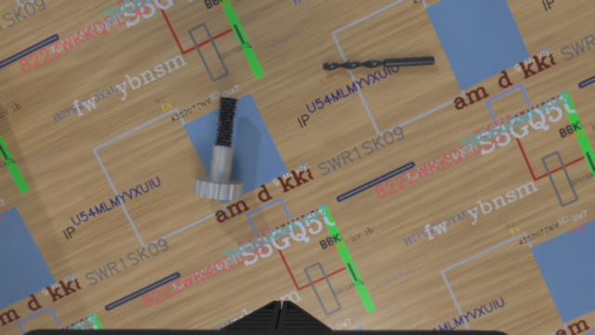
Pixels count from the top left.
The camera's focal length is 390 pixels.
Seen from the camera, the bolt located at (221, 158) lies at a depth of 0.224m.
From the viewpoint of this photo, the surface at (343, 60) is 0.240m away.
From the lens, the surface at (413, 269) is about 0.250m away.
